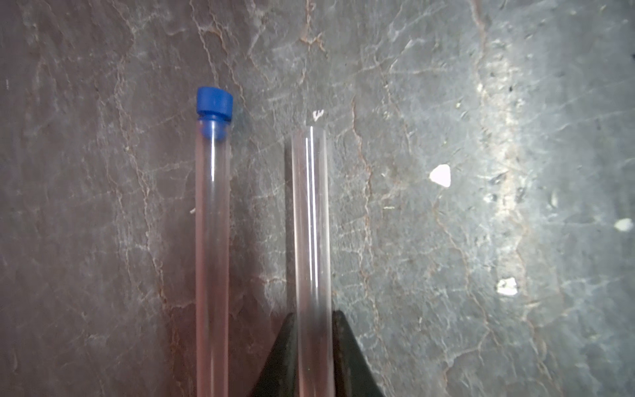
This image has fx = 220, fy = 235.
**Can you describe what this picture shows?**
Two clear tubes, one of them with a blue cap, are seen over a grey, veined stone-like surface, with dark gripper fingers at the bottom edge.

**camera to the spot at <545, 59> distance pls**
3.4 inches.

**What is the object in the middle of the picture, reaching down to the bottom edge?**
a clear, open-topped tube

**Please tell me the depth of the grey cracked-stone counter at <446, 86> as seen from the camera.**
3.7 inches.

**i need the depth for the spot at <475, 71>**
3.6 inches.

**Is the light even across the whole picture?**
No, brighter on the right

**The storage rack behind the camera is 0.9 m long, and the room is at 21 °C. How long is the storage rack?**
The storage rack is 0.9 m long.

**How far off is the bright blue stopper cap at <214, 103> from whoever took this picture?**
4.0 inches.

